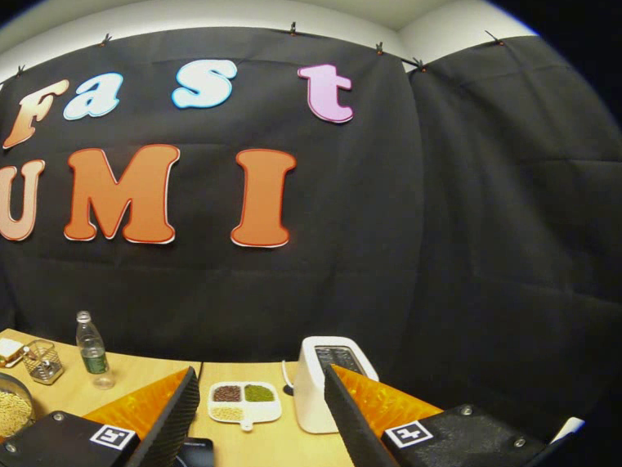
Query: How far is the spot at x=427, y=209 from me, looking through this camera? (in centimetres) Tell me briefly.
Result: Approximately 84.6 cm.
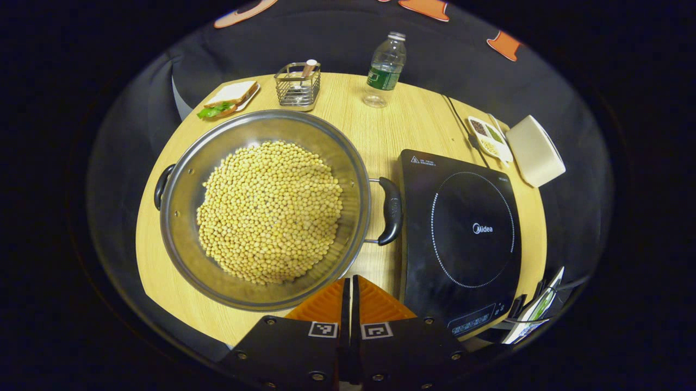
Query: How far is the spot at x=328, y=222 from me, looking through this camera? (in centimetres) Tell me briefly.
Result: Approximately 19.6 cm.
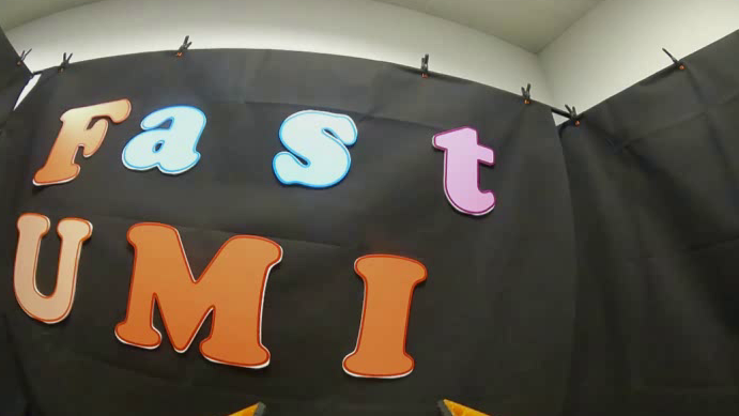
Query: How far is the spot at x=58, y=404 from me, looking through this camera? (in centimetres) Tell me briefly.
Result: Approximately 42.7 cm.
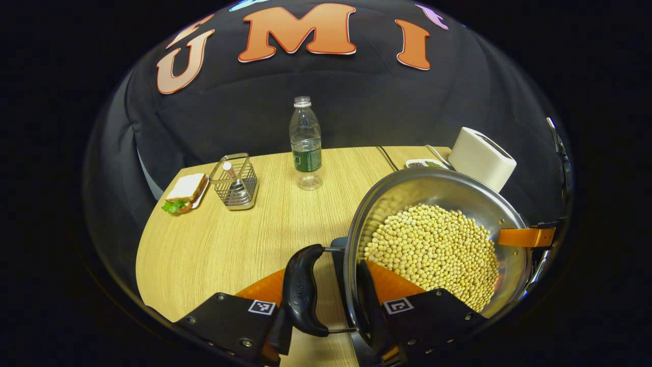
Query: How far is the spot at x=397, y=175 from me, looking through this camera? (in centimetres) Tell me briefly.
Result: Approximately 15.9 cm.
